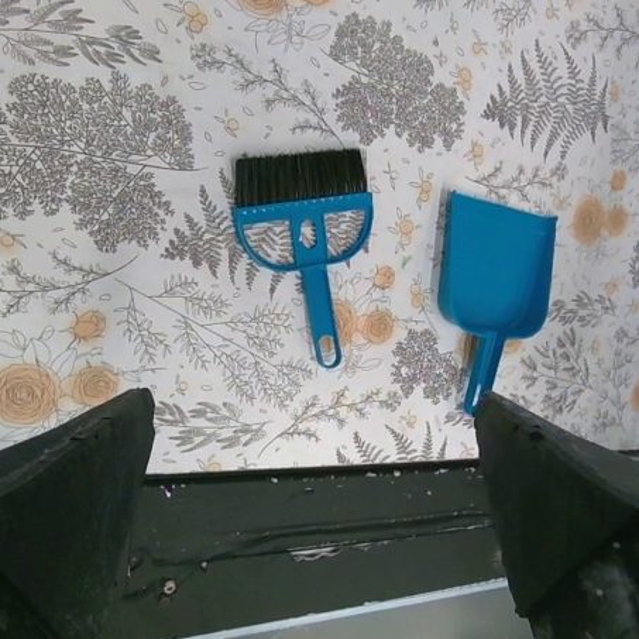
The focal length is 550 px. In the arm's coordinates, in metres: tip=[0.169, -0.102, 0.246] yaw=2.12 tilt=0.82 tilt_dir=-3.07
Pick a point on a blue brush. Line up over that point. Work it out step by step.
Blue brush: pixel (295, 189)
Spot straight below the gripper: (152, 309)
Gap right in the image: about 0.099 m
Gap up in the image: about 0.081 m
Image right, in the arm's axes = (cos(yaw), sin(yaw)) = (cos(2.12), sin(2.12)) = (-0.522, 0.853)
Image up, in the arm's axes = (-sin(yaw), cos(yaw)) = (-0.853, -0.522)
Move = gap right * image right + gap up * image up = 0.099 * (-0.522, 0.853) + 0.081 * (-0.853, -0.522) = (-0.121, 0.042) m
Goal = tip + move = (0.169, -0.102) + (-0.121, 0.042) = (0.048, -0.060) m
Distance to move = sqrt((-0.121)^2 + 0.042^2) = 0.128 m
Lined up to begin with (within 0.02 m)? 0.128 >= 0.02, so no
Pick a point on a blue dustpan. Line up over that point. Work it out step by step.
Blue dustpan: pixel (500, 246)
Spot straight below the gripper: (152, 309)
Gap right in the image: about 0.296 m
Gap up in the image: about 0.044 m
Image right, in the arm's axes = (cos(yaw), sin(yaw)) = (cos(2.12), sin(2.12)) = (-0.522, 0.853)
Image up, in the arm's axes = (-sin(yaw), cos(yaw)) = (-0.853, -0.522)
Move = gap right * image right + gap up * image up = 0.296 * (-0.522, 0.853) + 0.044 * (-0.853, -0.522) = (-0.192, 0.230) m
Goal = tip + move = (0.169, -0.102) + (-0.192, 0.230) = (-0.023, 0.128) m
Distance to move = sqrt((-0.192)^2 + 0.230^2) = 0.300 m
Lined up to begin with (within 0.02 m)? 0.300 >= 0.02, so no
